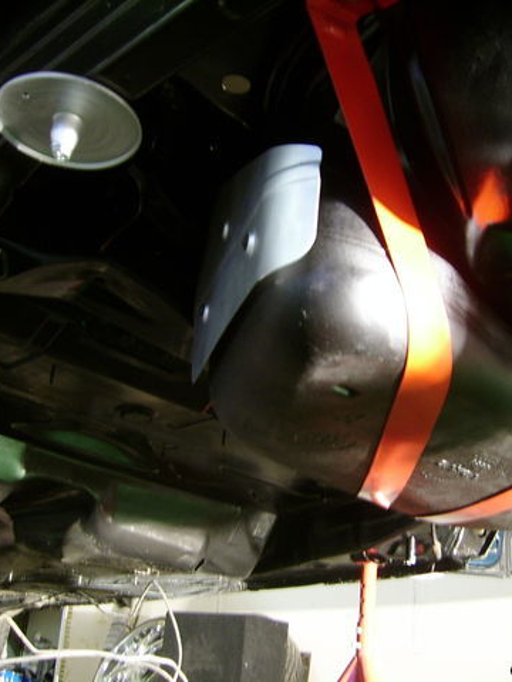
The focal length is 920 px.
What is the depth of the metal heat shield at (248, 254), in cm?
80.7
